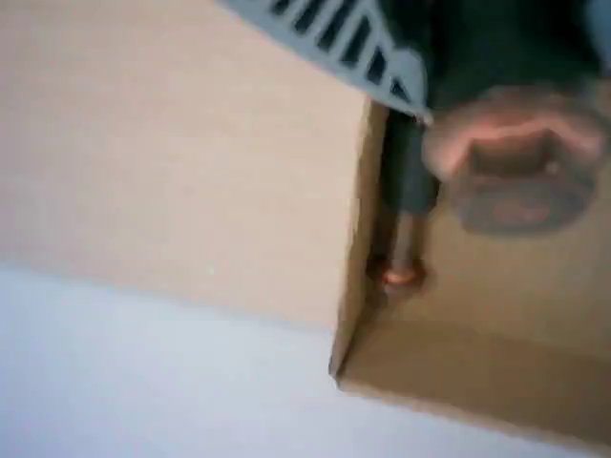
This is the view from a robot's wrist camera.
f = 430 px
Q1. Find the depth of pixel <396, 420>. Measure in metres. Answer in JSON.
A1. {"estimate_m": 0.261}

